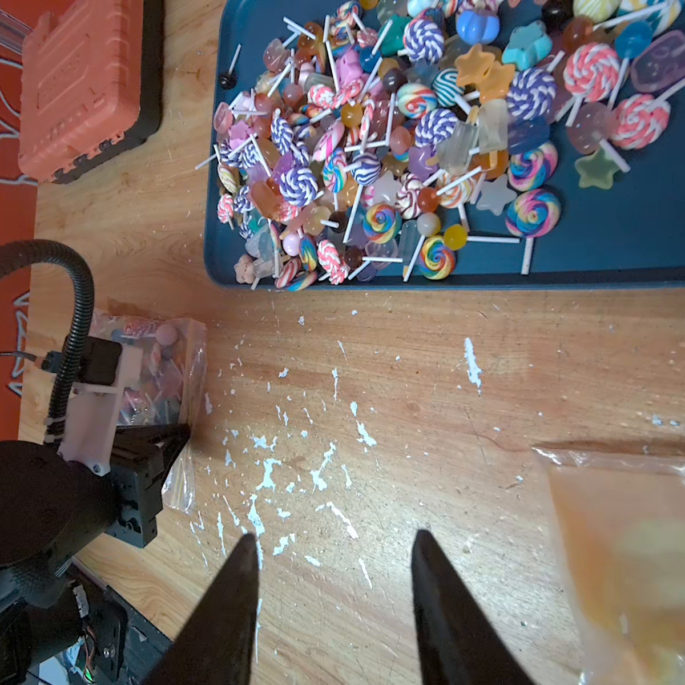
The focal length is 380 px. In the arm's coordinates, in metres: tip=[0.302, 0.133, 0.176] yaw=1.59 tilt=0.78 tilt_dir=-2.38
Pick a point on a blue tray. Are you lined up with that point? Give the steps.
Blue tray: at (677, 226)
Where the gripper would land if it went straight down: (491, 446)
Gap right in the image ≈ 0.089 m
Gap up in the image ≈ 0.107 m
Image right, in the arm's axes = (cos(yaw), sin(yaw)) = (cos(1.59), sin(1.59)) = (-0.019, 1.000)
Image up, in the arm's axes = (-sin(yaw), cos(yaw)) = (-1.000, -0.019)
Move = gap right * image right + gap up * image up = 0.089 * (-0.019, 1.000) + 0.107 * (-1.000, -0.019) = (-0.109, 0.087) m
Target = tip + move = (0.302, 0.133) + (-0.109, 0.087) = (0.193, 0.220) m
Distance to move = sqrt((-0.109)^2 + 0.087^2) = 0.139 m
Lined up (within 0.02 m)? 0.139 >= 0.02, so no
